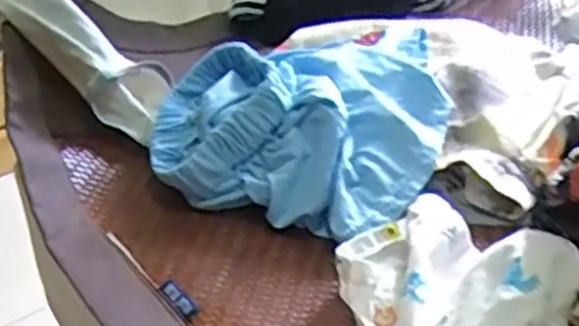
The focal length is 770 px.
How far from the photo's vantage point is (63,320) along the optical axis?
27.95 inches

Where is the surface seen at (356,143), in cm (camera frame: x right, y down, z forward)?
(5.1, -1.5, 61.7)

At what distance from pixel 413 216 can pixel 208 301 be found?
0.160 meters

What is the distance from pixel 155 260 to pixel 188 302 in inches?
2.17

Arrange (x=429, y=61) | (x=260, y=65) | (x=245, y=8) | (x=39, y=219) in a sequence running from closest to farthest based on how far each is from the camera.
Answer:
(x=39, y=219)
(x=260, y=65)
(x=429, y=61)
(x=245, y=8)

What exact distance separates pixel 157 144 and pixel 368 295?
0.739ft

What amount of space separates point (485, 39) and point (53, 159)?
40.8cm

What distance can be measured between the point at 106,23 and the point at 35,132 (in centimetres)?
20.2

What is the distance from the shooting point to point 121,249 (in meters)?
0.563

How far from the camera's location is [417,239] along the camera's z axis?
0.546m

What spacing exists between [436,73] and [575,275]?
26.1cm

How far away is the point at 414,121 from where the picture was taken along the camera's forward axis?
2.104 feet

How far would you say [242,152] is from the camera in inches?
23.89

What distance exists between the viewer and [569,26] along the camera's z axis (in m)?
0.774

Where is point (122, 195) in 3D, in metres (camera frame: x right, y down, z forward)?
(-0.138, 0.027, 0.631)

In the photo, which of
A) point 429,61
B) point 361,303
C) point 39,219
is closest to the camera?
point 361,303

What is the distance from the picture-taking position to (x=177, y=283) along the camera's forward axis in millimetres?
544

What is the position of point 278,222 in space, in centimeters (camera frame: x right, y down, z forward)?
(-0.9, 4.6, 59.4)

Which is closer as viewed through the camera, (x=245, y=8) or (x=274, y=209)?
(x=274, y=209)

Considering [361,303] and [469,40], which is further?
[469,40]

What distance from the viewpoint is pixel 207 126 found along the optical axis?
616 mm

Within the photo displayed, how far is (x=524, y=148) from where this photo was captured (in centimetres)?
62.7
